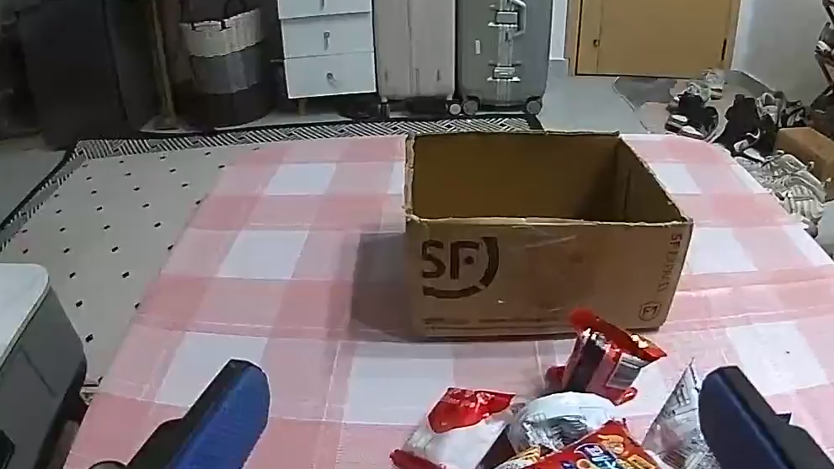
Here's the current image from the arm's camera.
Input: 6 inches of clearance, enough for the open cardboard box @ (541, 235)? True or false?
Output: False.
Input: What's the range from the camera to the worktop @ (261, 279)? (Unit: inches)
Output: Close to 17.7 inches.
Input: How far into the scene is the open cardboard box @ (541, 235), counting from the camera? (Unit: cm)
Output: 34.5 centimetres, roughly.
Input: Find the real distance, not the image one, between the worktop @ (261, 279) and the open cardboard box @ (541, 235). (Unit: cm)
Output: I'd say 27.0 centimetres.
